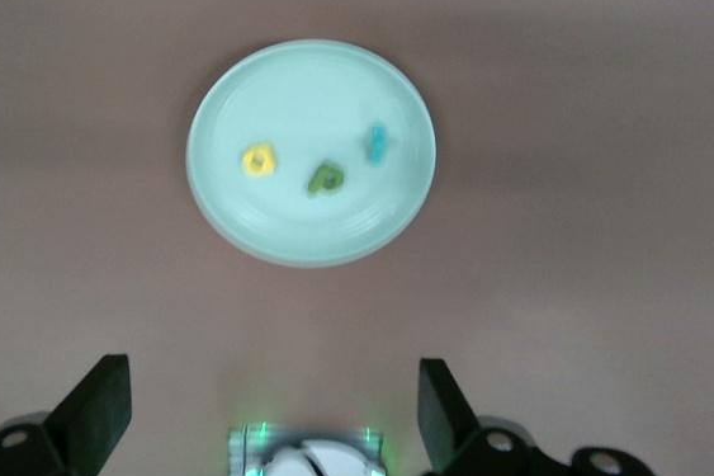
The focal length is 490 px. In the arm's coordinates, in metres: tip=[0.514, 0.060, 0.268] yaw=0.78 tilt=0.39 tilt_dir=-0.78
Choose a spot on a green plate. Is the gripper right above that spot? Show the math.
Green plate: pixel (284, 86)
Spot straight below the gripper: (292, 107)
Error right in the picture ≈ -0.006 m
Error up in the picture ≈ 0.017 m
Picture right, in the arm's axes = (cos(yaw), sin(yaw)) = (cos(0.78), sin(0.78)) = (0.711, 0.703)
Picture up, in the arm's axes = (-sin(yaw), cos(yaw)) = (-0.703, 0.711)
Move = error right · picture right + error up · picture up = -0.006 · (0.711, 0.703) + 0.017 · (-0.703, 0.711) = (-0.016, 0.008) m
Goal = tip + move = (0.514, 0.060) + (-0.016, 0.008) = (0.498, 0.068) m
Distance to move = √((-0.016)² + 0.008²) = 0.018 m
Lined up (within 0.02 m)? 0.018 < 0.02, so yes
